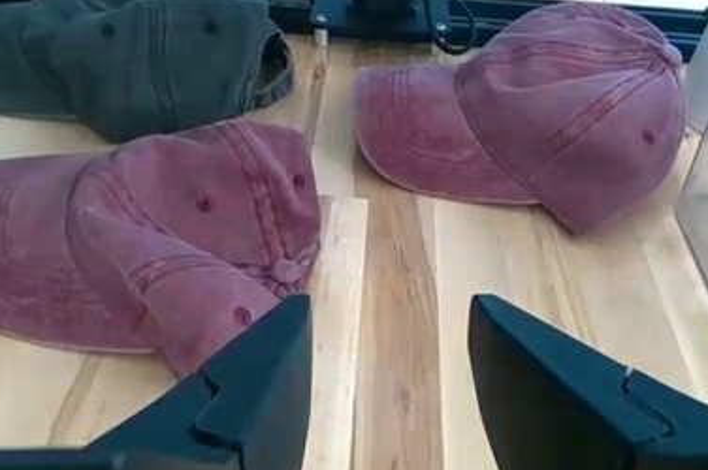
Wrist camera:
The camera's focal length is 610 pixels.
Numbering them 1 and 2 from the right in this photo, which gets number 1, the hat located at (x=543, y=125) or the grey cap located at (x=140, y=55)?
The hat
To crop away whatever lies beyond the hat, on the side opposite the grey cap located at (x=140, y=55), which edge of the image would you trim, left or right?
Right
